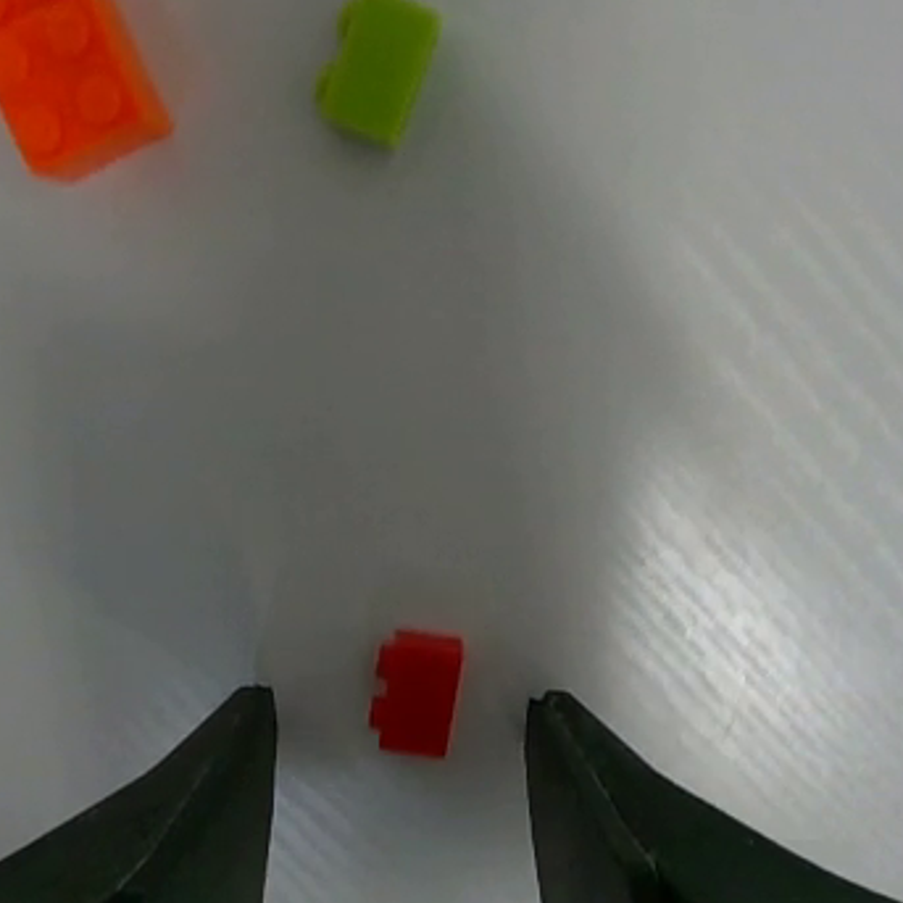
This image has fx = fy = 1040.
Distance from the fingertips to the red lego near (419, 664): 0.8 cm.
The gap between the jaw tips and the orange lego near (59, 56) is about 9.4 cm.
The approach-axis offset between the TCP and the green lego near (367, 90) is 4.2 cm.
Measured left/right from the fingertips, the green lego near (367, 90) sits 0.3 cm left.
